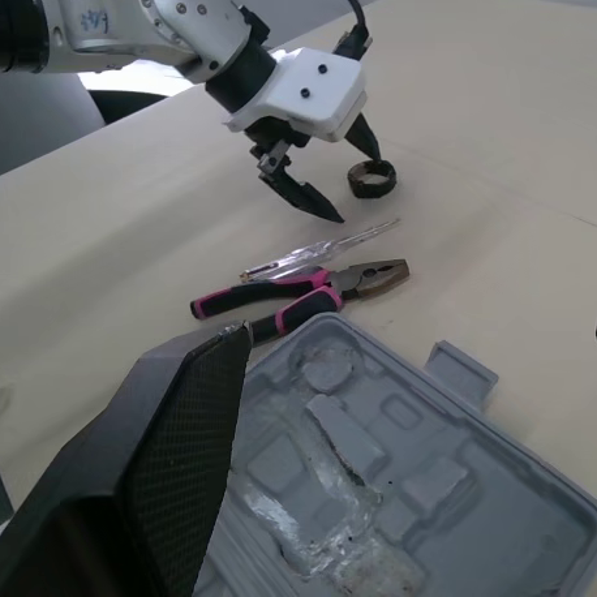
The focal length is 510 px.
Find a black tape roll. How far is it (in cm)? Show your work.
Pixel: (370, 179)
Edges: (348, 179), (396, 179)
Size in pixels = 396 - 348 = 48 px
True size ~ 4.0 cm
Distance = focal length * true size / size in pixels = 510 * 4.0 / 48 = 42.5 cm
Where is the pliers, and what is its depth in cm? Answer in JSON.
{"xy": [322, 291], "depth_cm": 33.4}
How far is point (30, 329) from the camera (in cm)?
37.4
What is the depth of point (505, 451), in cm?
24.0
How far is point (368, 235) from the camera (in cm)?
38.9
